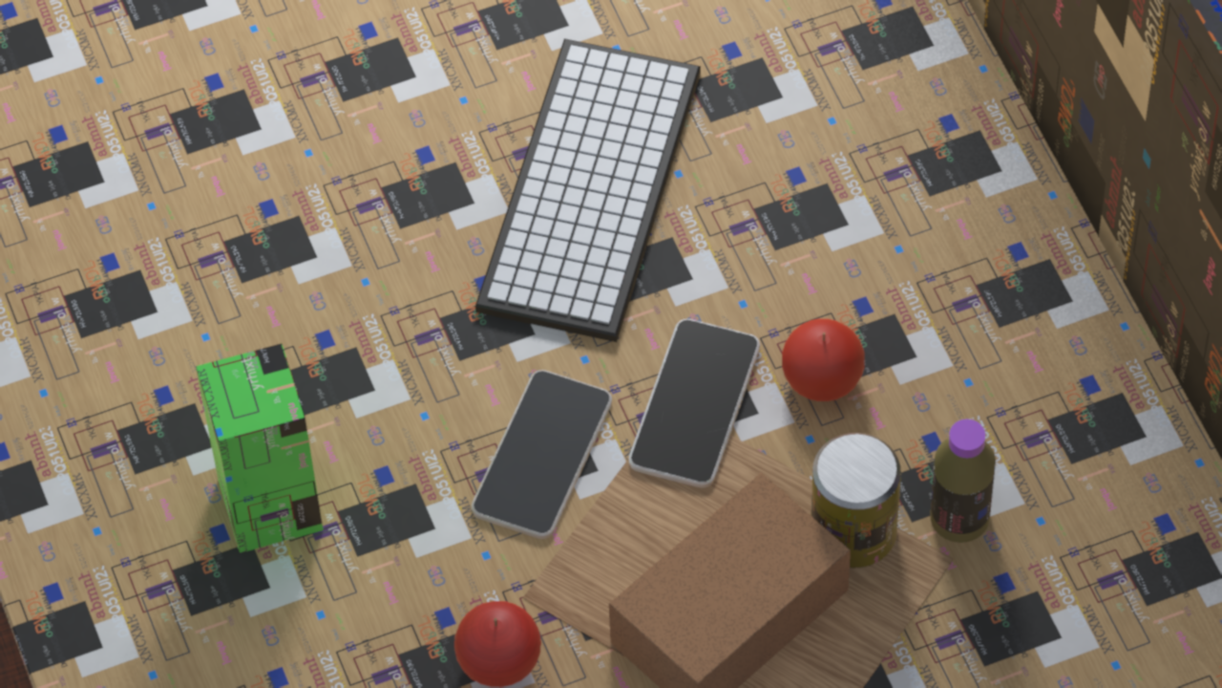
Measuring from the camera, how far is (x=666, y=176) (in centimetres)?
393.9

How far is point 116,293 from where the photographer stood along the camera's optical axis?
12.791 feet

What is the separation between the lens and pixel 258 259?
3915mm

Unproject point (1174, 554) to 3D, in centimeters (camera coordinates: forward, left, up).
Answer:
(373.4, -48.2, -18.0)

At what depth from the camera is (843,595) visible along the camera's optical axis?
3.719m

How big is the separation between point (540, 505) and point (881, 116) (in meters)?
0.511

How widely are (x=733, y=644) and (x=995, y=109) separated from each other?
641 millimetres

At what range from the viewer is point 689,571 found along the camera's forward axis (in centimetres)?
365.3

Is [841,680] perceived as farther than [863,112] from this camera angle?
No

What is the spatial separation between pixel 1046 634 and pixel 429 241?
26.34 inches

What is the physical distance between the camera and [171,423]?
12.552ft

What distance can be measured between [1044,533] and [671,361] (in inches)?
14.27

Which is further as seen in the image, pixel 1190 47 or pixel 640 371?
pixel 640 371

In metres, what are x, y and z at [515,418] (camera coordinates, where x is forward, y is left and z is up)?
(3.811, 0.084, -0.065)

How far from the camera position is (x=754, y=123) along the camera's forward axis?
398.0cm

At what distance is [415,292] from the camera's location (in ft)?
12.769
